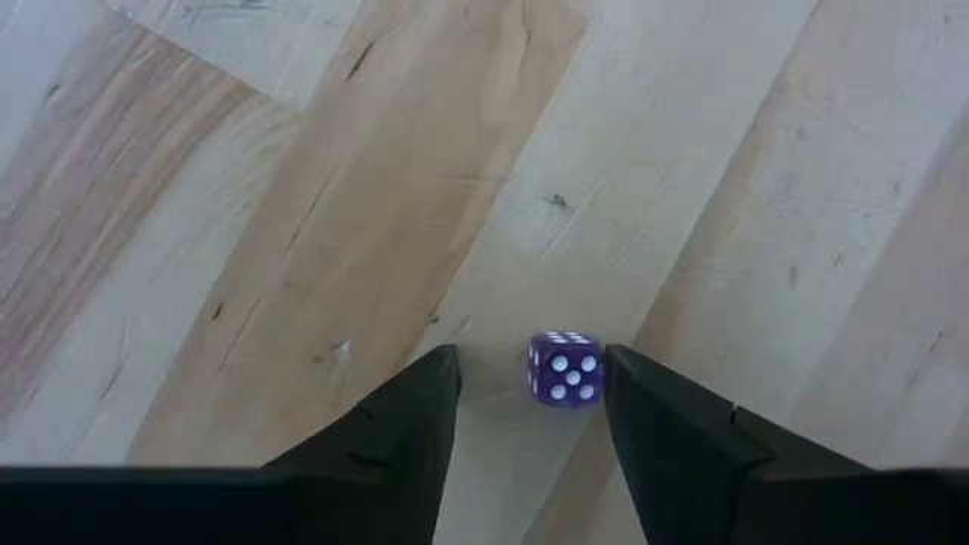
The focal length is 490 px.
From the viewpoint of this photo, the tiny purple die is 3.8 inches away.
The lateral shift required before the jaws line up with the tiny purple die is 0.2 inches right.
